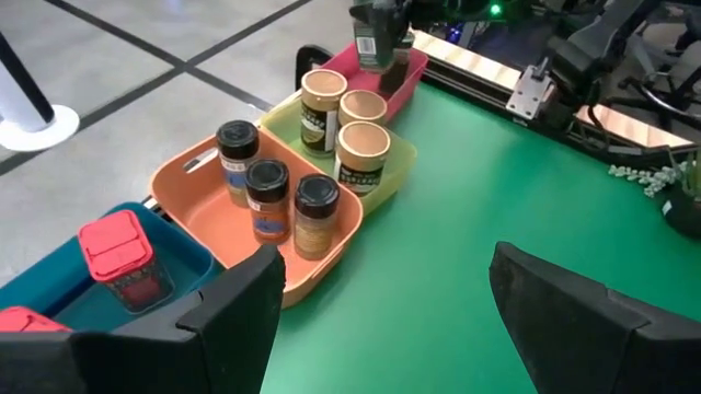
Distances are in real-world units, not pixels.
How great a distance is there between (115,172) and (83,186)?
127 mm

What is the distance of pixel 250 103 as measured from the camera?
188.8 cm

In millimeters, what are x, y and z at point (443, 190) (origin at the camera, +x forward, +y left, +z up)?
(520, -131, 14)

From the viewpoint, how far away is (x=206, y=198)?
0.45 m

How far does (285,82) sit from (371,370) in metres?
1.93

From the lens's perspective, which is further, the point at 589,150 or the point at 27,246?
the point at 27,246

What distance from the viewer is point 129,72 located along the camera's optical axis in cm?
193.6

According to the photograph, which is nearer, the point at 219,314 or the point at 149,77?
the point at 219,314

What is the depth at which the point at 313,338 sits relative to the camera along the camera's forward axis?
369 mm

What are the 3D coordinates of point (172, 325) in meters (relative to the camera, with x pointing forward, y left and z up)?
(0.059, 0.031, -0.021)

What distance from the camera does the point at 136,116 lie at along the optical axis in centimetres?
173.0

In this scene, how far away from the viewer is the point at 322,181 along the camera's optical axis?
1.182ft

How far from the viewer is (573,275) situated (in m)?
0.08

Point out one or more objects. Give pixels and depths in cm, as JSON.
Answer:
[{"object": "pink cube-like box", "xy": [122, 258], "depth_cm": 30.6}]

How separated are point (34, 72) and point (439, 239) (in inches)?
93.30

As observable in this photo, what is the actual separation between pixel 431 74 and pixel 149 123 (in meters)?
1.54

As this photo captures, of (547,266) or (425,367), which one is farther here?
(425,367)

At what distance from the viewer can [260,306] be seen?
0.274ft
